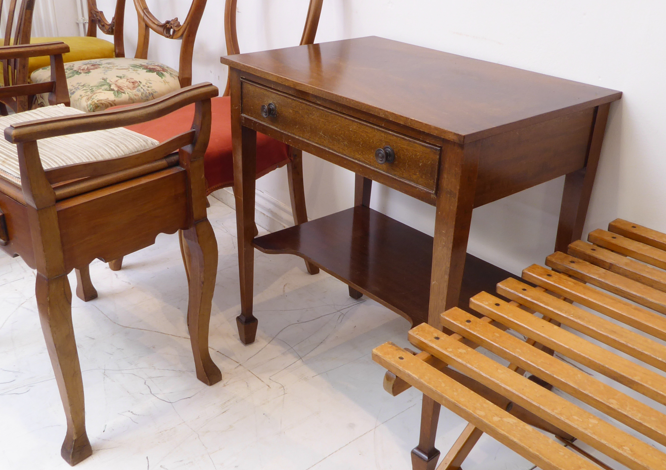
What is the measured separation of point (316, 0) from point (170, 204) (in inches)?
35.0

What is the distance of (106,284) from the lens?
239 cm

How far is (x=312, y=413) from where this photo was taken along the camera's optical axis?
71.2 inches

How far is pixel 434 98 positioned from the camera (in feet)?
4.75

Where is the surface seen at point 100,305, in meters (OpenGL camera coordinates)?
(-0.78, -0.24, -2.26)

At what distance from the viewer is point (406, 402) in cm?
187

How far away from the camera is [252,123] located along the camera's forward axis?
5.75ft

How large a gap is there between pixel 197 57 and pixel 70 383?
1.79 metres

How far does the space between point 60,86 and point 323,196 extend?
1.00 metres

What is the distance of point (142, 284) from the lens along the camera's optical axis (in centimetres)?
239

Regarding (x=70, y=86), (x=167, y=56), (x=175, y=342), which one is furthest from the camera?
(x=167, y=56)

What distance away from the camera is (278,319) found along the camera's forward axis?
7.28 ft

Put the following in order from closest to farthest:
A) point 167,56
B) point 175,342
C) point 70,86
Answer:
point 175,342
point 70,86
point 167,56

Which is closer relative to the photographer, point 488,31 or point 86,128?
point 86,128

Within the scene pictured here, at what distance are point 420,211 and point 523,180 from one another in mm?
735

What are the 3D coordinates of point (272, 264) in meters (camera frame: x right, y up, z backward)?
(-0.23, -0.11, -2.57)

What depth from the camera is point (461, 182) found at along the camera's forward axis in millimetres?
1275

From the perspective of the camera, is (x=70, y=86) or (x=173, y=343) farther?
(x=70, y=86)

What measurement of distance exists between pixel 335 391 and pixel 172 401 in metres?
0.45

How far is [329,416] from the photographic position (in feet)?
5.90

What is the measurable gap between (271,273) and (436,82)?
1152 millimetres

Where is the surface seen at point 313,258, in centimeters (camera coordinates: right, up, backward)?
(-6, -7, -194)

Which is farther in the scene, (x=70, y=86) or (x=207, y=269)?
(x=70, y=86)
